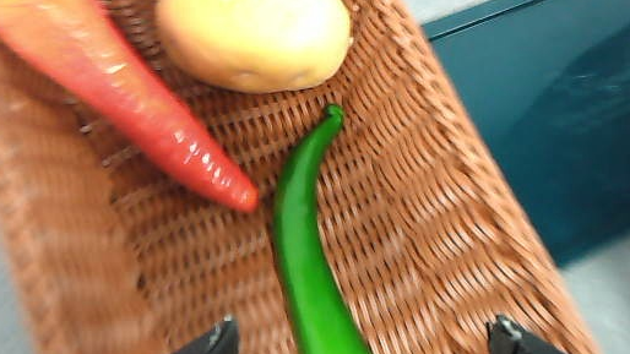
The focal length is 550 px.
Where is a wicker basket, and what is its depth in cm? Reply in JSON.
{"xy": [455, 211], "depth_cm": 25.8}
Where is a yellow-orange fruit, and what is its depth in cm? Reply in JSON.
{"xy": [255, 21], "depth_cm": 24.7}
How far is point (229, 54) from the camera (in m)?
0.248
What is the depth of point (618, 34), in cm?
35.2
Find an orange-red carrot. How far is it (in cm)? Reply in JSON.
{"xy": [113, 76], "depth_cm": 23.4}
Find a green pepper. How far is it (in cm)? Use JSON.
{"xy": [321, 310], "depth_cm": 23.7}
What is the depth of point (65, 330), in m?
0.202
